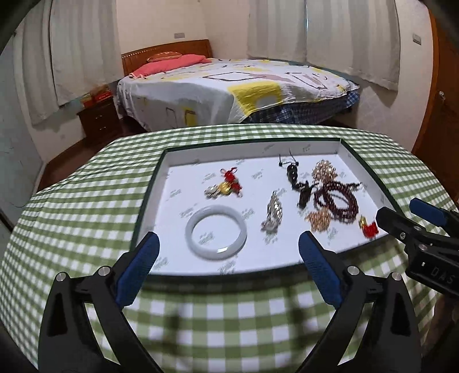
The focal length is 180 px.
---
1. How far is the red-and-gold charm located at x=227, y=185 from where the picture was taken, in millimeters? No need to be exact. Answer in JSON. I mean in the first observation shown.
{"estimate_mm": 245}
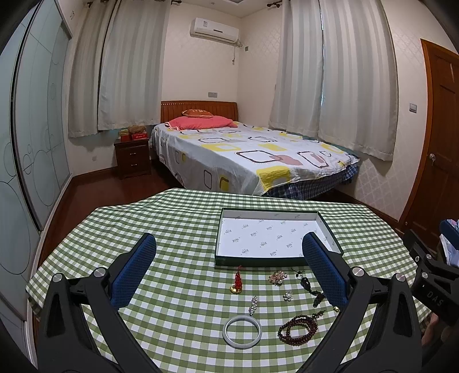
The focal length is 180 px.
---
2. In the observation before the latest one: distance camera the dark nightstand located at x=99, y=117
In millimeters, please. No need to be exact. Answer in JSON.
{"estimate_mm": 1444}
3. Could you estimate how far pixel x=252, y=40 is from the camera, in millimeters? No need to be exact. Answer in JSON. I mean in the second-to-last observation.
{"estimate_mm": 1542}
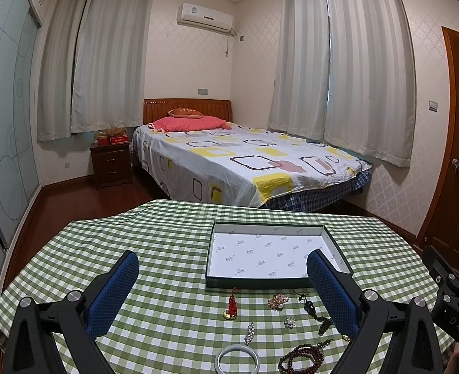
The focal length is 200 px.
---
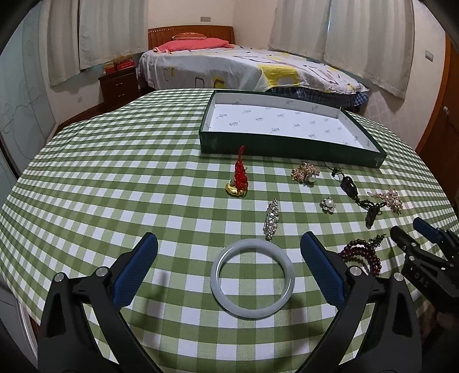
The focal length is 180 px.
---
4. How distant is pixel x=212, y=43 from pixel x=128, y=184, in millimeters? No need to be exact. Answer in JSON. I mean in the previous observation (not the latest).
{"estimate_mm": 2302}
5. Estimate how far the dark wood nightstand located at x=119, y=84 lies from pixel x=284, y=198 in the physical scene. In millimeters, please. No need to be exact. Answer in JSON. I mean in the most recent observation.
{"estimate_mm": 2156}
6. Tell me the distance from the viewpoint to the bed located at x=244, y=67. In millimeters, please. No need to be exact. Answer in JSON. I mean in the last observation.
{"estimate_mm": 547}
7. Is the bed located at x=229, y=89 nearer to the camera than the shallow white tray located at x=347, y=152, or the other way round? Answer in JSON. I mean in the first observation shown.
{"estimate": "shallow white tray"}
